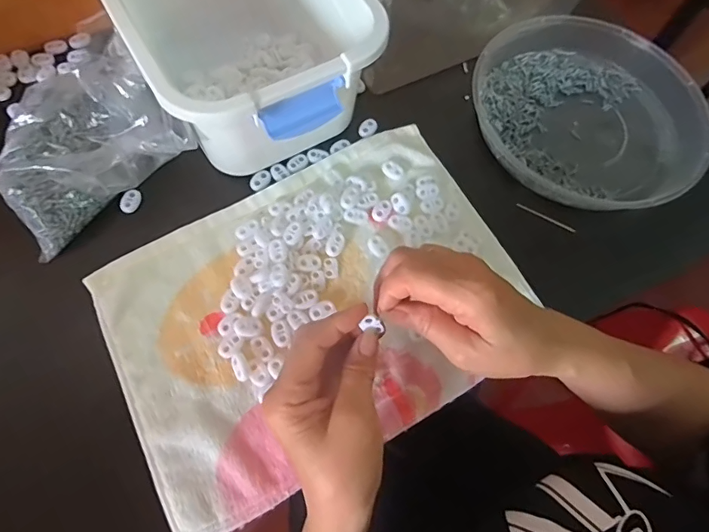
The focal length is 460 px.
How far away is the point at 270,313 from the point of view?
383 millimetres

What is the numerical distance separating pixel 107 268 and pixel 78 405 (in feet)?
0.635

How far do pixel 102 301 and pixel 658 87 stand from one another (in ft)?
1.955

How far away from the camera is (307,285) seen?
0.395 meters

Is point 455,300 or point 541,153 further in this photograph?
point 541,153

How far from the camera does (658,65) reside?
1.614 ft

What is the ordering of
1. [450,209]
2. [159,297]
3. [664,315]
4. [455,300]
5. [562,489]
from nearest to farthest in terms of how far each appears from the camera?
[455,300] < [562,489] < [159,297] < [450,209] < [664,315]

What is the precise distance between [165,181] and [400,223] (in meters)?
0.250

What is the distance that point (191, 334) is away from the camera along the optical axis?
37.9 centimetres

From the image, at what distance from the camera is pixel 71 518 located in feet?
1.436

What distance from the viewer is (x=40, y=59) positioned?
18.56 inches

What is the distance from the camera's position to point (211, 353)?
0.375 m

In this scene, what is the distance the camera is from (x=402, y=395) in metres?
0.372

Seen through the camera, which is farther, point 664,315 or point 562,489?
point 664,315

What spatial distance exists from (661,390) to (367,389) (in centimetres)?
21.3

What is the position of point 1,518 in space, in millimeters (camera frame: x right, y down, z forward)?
(-287, 203, 385)

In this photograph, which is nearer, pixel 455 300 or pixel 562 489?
pixel 455 300

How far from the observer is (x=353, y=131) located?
461mm

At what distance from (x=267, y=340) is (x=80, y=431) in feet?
0.845

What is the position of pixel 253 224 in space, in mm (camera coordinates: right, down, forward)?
(-90, -38, 411)

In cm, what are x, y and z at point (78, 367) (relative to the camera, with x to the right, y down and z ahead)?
(-30.0, 10.8, 50.8)

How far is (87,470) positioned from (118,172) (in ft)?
0.979

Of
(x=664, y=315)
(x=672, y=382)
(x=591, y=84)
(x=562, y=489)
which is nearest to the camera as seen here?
(x=562, y=489)
